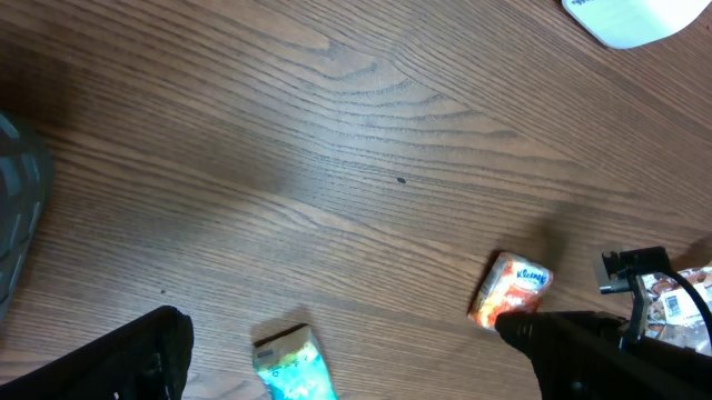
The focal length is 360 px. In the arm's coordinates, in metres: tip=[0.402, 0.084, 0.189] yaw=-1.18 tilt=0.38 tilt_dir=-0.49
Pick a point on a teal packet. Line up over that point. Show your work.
Teal packet: at (287, 360)
Where the gripper would land: (281, 192)
Offset right in the image: about -0.003 m
Offset up in the image: about -0.128 m
Image right, in the arm's axes = (cos(yaw), sin(yaw)) = (cos(-1.18), sin(-1.18)) = (0.381, -0.925)
Image up, in the arm's axes = (-sin(yaw), cos(yaw)) = (0.925, 0.381)
Move = offset right * image right + offset up * image up = -0.003 * (0.381, -0.925) + (-0.128) * (0.925, 0.381) = (-0.120, -0.046) m
New position = tip + move = (0.402, 0.084) + (-0.120, -0.046) = (0.282, 0.038) m
Length of the move = sqrt((-0.120)^2 + (-0.046)^2) = 0.129 m
Lined up to begin with (within 0.02 m)? 0.129 >= 0.02, so no
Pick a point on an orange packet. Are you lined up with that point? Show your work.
Orange packet: at (517, 281)
Where the gripper would land: (281, 192)
Offset right in the image: about 0.205 m
Offset up in the image: about -0.087 m
Image right, in the arm's axes = (cos(yaw), sin(yaw)) = (cos(-1.18), sin(-1.18)) = (0.381, -0.925)
Image up, in the arm's axes = (-sin(yaw), cos(yaw)) = (0.925, 0.381)
Move = offset right * image right + offset up * image up = 0.205 * (0.381, -0.925) + (-0.087) * (0.925, 0.381) = (-0.002, -0.223) m
New position = tip + move = (0.402, 0.084) + (-0.002, -0.223) = (0.400, -0.139) m
Length of the move = sqrt((-0.002)^2 + (-0.223)^2) = 0.223 m
Lined up (within 0.02 m)? 0.223 >= 0.02, so no
